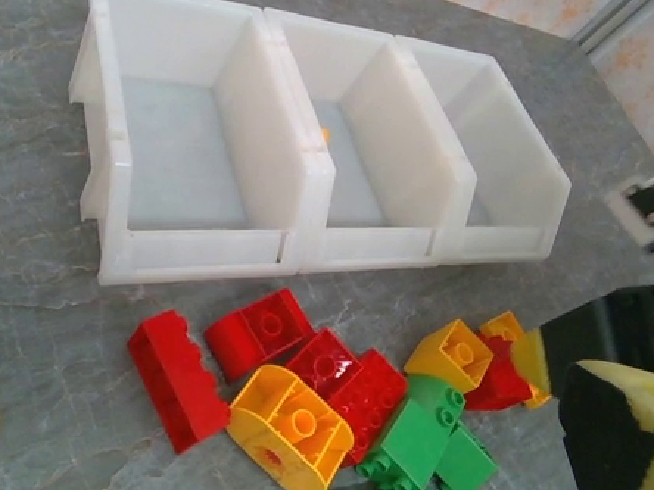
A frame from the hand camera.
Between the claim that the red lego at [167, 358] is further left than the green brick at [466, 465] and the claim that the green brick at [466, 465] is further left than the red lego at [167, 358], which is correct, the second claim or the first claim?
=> the first claim
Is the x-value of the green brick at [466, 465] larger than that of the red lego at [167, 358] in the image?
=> yes
